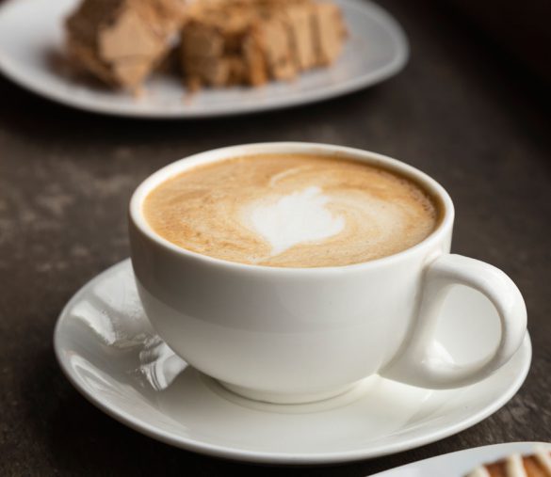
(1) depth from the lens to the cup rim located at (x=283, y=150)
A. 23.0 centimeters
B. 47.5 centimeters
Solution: B.
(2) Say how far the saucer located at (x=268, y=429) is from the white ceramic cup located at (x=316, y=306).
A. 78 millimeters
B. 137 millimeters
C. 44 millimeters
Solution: C.
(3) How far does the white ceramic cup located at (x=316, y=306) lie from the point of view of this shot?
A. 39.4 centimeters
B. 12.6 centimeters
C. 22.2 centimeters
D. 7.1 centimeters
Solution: A.
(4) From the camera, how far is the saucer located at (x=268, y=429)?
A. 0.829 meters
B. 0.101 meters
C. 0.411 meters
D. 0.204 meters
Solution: C.
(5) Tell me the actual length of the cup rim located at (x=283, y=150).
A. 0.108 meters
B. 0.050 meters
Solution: A.
